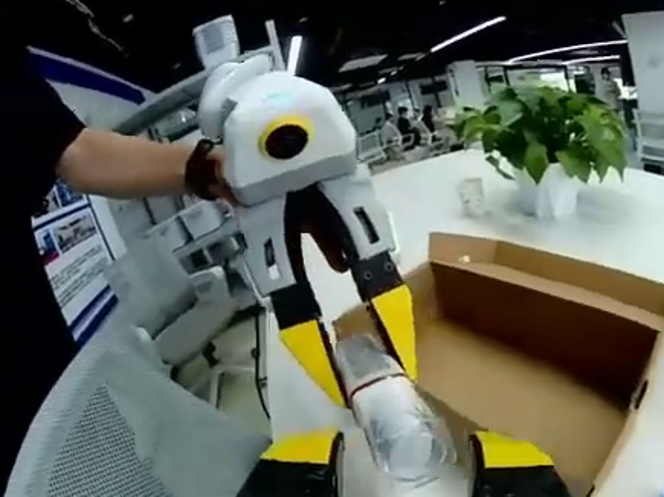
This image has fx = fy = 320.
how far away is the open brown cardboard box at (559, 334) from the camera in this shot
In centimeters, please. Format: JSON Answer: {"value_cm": 25.4}
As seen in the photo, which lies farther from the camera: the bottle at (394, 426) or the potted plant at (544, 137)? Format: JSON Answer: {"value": "potted plant"}
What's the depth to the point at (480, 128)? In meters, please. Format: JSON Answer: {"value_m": 0.580}
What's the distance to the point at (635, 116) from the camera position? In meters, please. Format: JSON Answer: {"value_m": 1.783}
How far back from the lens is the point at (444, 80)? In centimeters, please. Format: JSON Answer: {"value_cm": 526.4}
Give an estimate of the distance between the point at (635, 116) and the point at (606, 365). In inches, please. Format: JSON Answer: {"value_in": 126.4}
